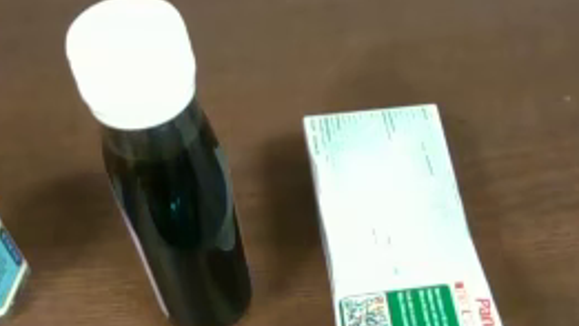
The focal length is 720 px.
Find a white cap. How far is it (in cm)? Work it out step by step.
Location: (125, 43)
Opposite edges: (75, 77), (189, 46)
Apparent size = sqrt((189 - 75)^2 + (77 - 46)^2) = 118 px
Physical size ≈ 2.8 cm
Distance = focal length * physical size / apparent size = 720 * 2.8 / 118 = 17.1 cm
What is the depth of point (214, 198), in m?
0.21
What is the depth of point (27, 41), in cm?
36.7
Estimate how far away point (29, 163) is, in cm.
31.1
